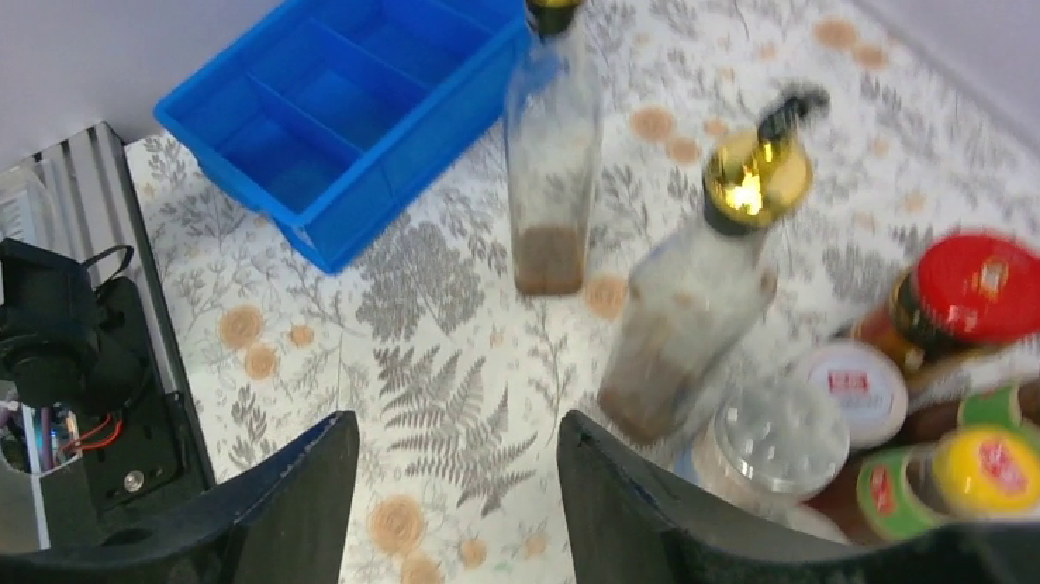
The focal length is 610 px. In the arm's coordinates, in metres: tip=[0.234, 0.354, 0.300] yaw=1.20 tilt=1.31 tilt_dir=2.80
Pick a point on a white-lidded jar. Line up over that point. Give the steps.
White-lidded jar: pixel (845, 366)
Where the gripper would land: (514, 550)
Gap right in the image ~ 0.197 m
Gap up in the image ~ 0.086 m
Image right, in the arm's axes = (cos(yaw), sin(yaw)) = (cos(1.20), sin(1.20)) = (0.362, 0.932)
Image up, in the arm's axes = (-sin(yaw), cos(yaw)) = (-0.932, 0.362)
Move = gap right * image right + gap up * image up = 0.197 * (0.362, 0.932) + 0.086 * (-0.932, 0.362) = (-0.009, 0.215) m
Target = tip + move = (0.234, 0.354) + (-0.009, 0.215) = (0.225, 0.569) m
Distance to move = sqrt((-0.009)**2 + 0.215**2) = 0.215 m
Lined up to begin with (within 0.02 m)? 0.215 >= 0.02, so no
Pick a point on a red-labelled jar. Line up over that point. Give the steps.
Red-labelled jar: pixel (964, 306)
Where the gripper would land: (514, 550)
Gap right in the image ~ 0.237 m
Gap up in the image ~ 0.097 m
Image right, in the arm's axes = (cos(yaw), sin(yaw)) = (cos(1.20), sin(1.20)) = (0.362, 0.932)
Image up, in the arm's axes = (-sin(yaw), cos(yaw)) = (-0.932, 0.362)
Move = gap right * image right + gap up * image up = 0.237 * (0.362, 0.932) + 0.097 * (-0.932, 0.362) = (-0.005, 0.256) m
Target = tip + move = (0.234, 0.354) + (-0.005, 0.256) = (0.229, 0.610) m
Distance to move = sqrt((-0.005)**2 + 0.256**2) = 0.256 m
Lined up to begin with (within 0.02 m)? 0.256 >= 0.02, so no
